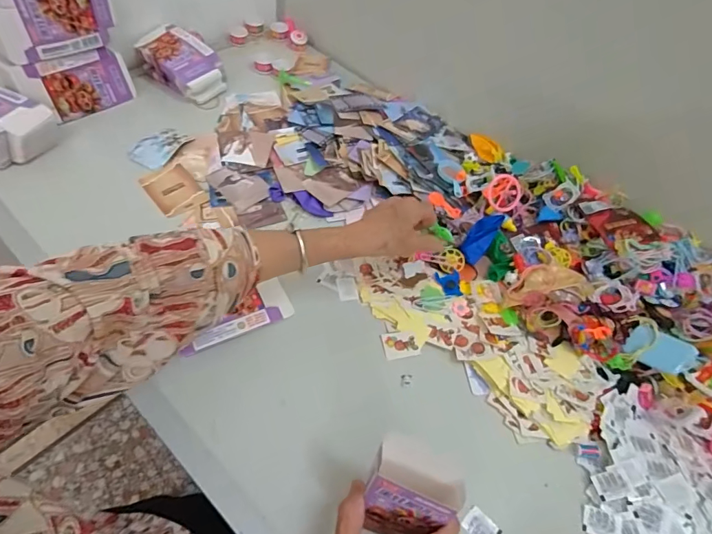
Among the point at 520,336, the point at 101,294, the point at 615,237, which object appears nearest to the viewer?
the point at 101,294

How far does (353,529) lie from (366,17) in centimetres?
60.3

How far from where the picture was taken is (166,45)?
705mm

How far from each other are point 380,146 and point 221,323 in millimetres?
358

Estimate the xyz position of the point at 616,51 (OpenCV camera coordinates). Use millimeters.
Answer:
(380, -314, 640)

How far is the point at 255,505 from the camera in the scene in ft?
1.280

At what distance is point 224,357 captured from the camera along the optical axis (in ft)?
1.518

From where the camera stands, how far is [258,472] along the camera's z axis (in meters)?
0.408

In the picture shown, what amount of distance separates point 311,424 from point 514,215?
401 millimetres

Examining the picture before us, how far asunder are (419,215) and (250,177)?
0.881 ft

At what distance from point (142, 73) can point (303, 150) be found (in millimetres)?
340

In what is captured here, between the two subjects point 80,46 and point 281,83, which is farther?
point 281,83

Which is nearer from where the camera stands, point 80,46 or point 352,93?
point 80,46

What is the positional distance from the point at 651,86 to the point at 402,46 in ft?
1.249

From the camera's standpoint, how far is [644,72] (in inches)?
25.62

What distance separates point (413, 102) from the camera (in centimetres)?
75.0

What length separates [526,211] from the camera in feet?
2.071

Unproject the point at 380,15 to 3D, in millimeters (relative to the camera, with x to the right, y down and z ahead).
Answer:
(33, -341, 594)

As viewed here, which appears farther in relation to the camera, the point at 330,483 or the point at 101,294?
the point at 330,483

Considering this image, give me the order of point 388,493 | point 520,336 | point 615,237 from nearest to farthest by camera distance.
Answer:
1. point 388,493
2. point 520,336
3. point 615,237

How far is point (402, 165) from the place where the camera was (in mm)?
632

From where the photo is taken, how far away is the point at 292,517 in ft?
1.265

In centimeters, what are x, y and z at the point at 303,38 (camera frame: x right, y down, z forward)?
(-10.3, -44.8, 85.5)
